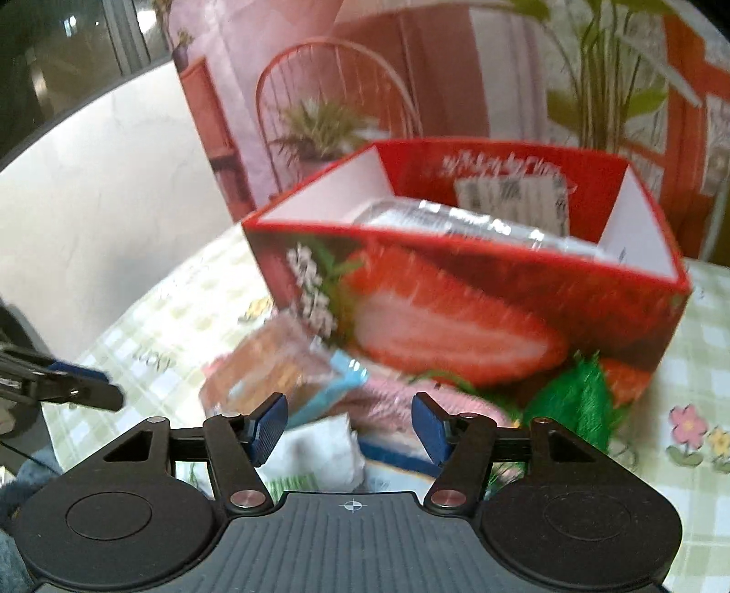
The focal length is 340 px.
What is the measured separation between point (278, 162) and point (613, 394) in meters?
0.79

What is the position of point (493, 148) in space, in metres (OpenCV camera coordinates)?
(0.157, -0.183, 0.312)

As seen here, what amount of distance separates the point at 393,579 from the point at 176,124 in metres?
1.27

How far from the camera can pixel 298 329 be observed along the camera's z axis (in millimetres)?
251

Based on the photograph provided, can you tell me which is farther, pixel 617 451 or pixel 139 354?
pixel 139 354

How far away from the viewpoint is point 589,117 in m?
0.33

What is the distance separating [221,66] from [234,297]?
2.133ft

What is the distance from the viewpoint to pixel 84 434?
0.30 m

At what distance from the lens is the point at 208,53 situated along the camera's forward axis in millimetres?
622

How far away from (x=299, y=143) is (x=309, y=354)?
59.2 centimetres

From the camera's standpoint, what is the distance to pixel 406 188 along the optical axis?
40.9 centimetres

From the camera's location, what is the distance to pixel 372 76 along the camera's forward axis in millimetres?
461

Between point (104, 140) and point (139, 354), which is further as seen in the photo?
point (104, 140)

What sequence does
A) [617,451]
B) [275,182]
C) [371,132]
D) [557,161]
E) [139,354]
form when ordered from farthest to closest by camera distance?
[275,182] → [371,132] → [139,354] → [557,161] → [617,451]

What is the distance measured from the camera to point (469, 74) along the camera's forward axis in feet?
1.26

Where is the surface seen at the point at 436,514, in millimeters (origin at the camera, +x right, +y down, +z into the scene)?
(16, 36, 53)

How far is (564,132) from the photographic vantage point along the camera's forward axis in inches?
14.69

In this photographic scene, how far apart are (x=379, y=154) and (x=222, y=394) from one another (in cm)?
33.7

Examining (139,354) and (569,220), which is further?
(139,354)

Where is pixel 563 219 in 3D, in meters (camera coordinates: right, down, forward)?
(0.237, -0.108, 0.311)

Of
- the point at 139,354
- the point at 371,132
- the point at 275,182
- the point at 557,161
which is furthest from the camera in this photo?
the point at 275,182

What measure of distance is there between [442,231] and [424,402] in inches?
9.03

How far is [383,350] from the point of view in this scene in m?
0.27
